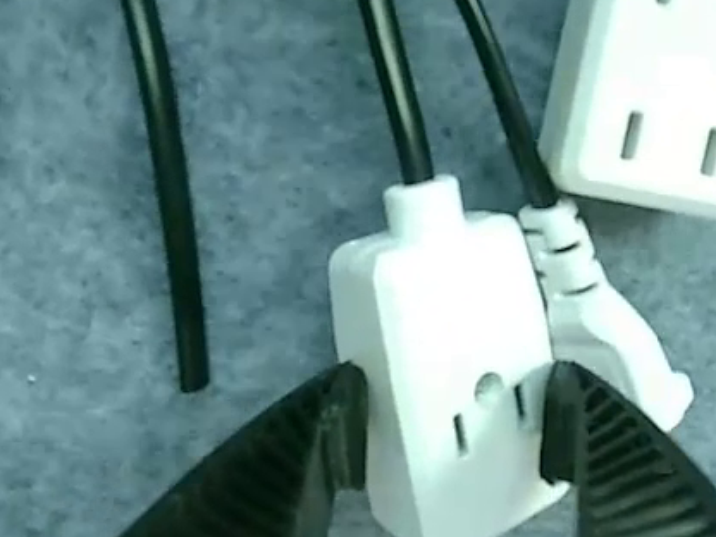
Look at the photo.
Operator: How far away from the viewer does the white plug seen at 611,341 sit in cm? Digits only.
Robot: 12.4
Operator: How far does the camera sit from point 338,283 in cm? Digits only.
Robot: 12.6
Operator: Judging from the image, how far is point 699,310 from the white outlet socket seen at 441,277 in cm? Digits only.
Robot: 4.4
Operator: Give me the range from the camera to point 685,76. [cm] Digits only.
Robot: 10.9
Operator: With point 606,530 as zero, what's the depth of the white outlet socket seen at 441,277 in cm? Digits only.
Robot: 3.0
